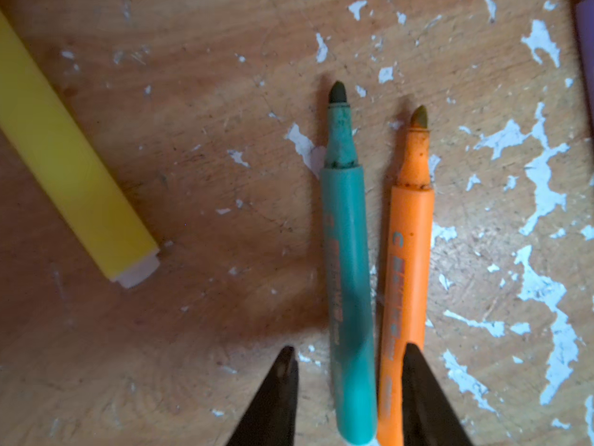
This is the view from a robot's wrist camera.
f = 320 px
Input: With this view, which vertical direction should the gripper go to avoid bumping into the green pen at (340, 174)?
Output: Down
Input: Would a straight-line move of 7.5 centimeters from the gripper's fingertips be too short to reach the orange pen at (413, 190)? Write 1 for yes and 0 for no.
Output: 0
